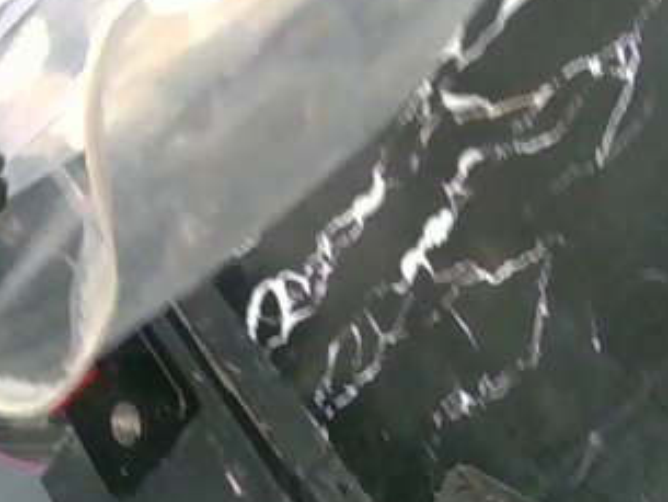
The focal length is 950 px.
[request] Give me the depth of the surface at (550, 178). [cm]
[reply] 34.0
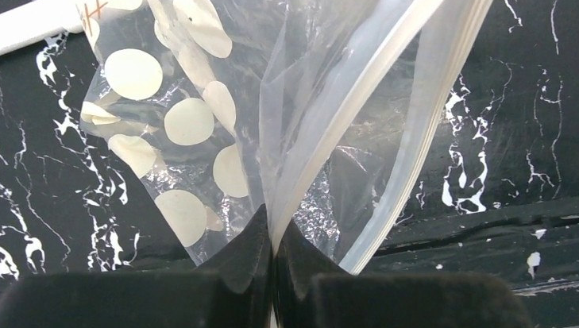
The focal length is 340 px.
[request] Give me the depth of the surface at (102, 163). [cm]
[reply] 31.3
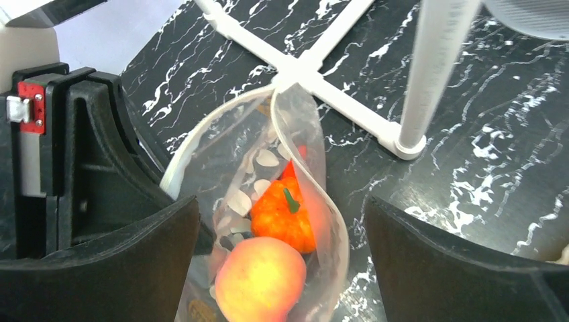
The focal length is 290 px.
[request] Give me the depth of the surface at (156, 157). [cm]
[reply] 50.9
